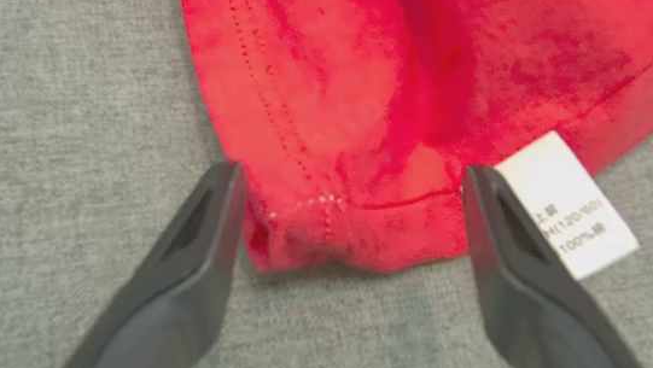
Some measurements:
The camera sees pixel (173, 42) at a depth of 15 centimetres.
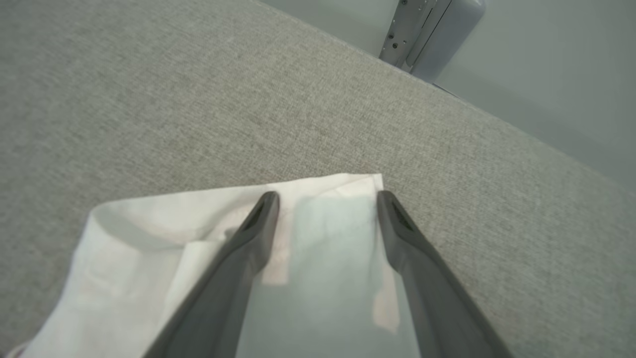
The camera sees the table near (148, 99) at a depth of 11 centimetres.
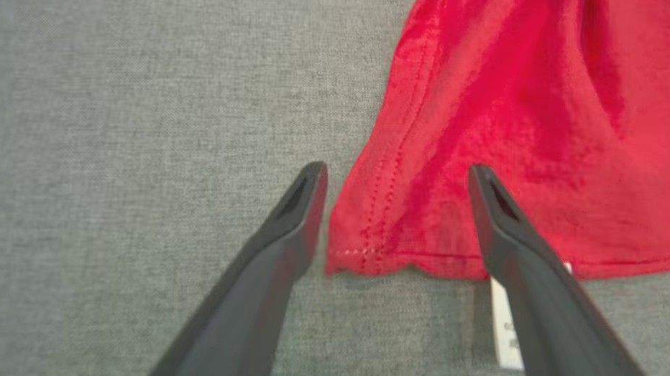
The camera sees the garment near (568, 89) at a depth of 12 centimetres.
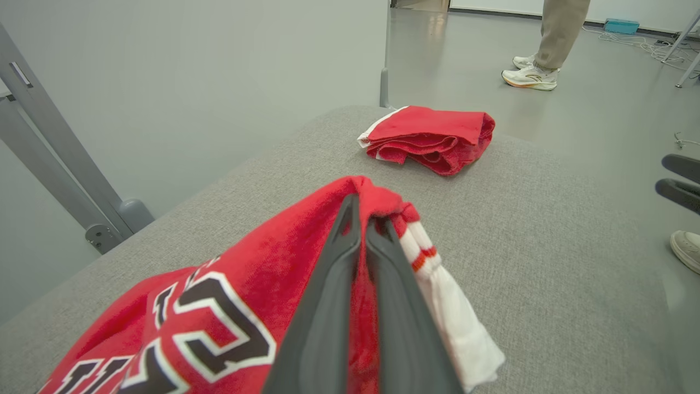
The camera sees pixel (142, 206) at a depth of 53 centimetres.
